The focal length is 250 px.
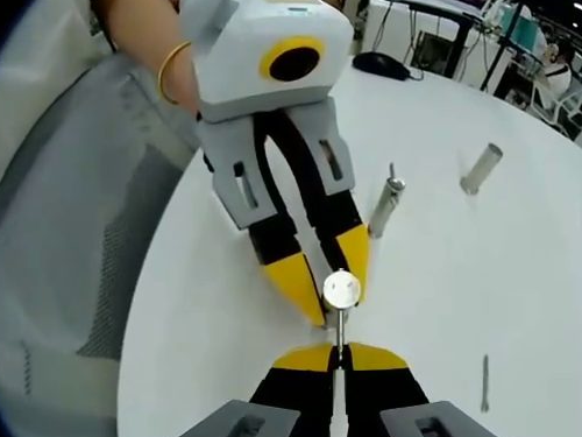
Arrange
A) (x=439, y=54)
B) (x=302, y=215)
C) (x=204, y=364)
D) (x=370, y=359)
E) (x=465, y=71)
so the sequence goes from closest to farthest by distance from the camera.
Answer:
(x=370, y=359)
(x=204, y=364)
(x=302, y=215)
(x=465, y=71)
(x=439, y=54)

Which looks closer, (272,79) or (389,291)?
(272,79)

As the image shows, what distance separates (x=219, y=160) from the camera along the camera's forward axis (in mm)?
121

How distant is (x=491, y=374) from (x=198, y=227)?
29.0cm

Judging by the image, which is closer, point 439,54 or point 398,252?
point 398,252

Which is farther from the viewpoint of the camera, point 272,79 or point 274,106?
point 274,106

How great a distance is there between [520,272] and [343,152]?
0.225 metres

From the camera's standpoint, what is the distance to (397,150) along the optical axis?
0.858 feet

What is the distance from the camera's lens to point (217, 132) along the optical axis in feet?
0.400

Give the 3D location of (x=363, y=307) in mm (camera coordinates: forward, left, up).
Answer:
(169, -53, -66)

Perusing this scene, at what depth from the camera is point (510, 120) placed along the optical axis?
33.5 centimetres

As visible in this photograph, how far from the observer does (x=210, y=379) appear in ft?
0.477

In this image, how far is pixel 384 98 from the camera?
332 mm

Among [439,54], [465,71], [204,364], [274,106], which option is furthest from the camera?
[439,54]

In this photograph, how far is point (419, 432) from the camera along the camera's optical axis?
3.6cm

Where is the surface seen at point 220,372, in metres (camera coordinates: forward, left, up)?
(0.148, 0.056, -0.108)

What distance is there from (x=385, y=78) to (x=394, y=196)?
1.131 feet

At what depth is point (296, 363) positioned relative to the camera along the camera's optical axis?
0.082 m

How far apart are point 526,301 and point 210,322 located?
11.61 inches

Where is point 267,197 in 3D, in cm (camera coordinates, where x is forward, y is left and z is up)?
(12.5, 1.2, 1.1)

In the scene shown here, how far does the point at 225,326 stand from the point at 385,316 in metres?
0.121

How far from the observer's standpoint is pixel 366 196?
0.226m

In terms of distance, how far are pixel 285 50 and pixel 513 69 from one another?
234.0cm
